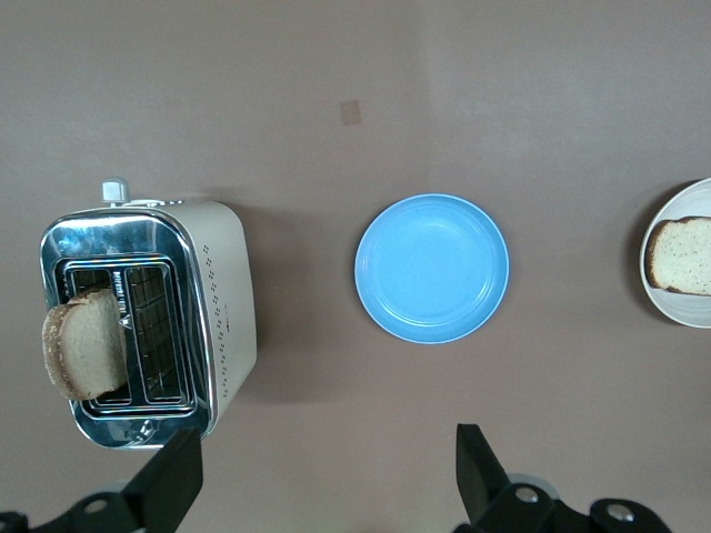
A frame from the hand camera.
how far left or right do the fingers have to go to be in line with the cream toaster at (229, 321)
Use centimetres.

left by 13.4 centimetres

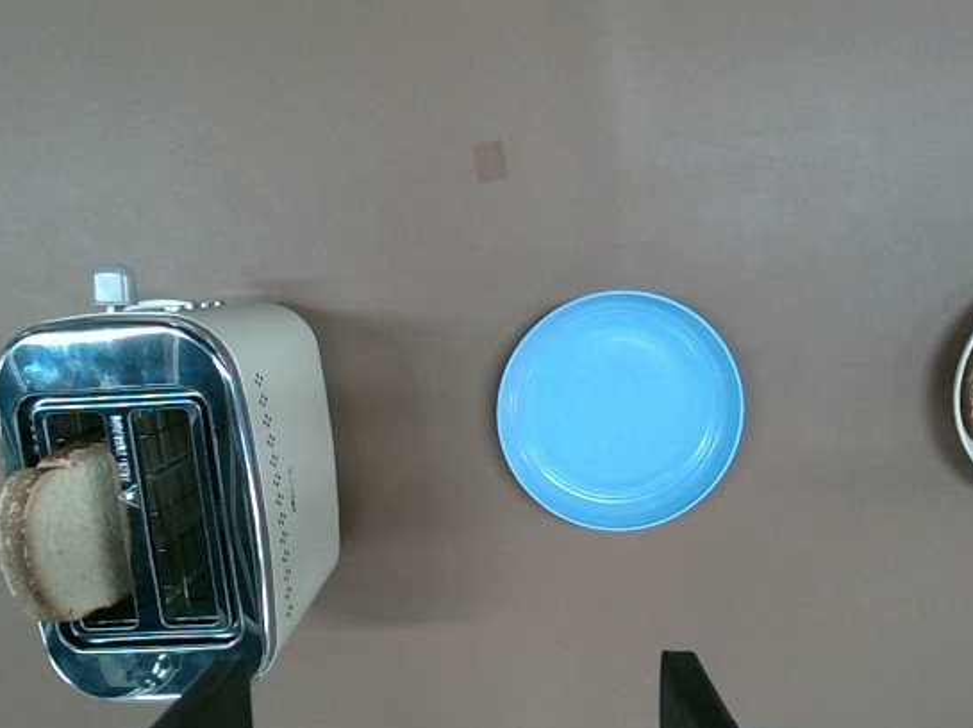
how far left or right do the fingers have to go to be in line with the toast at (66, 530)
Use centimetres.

left by 24.2 centimetres

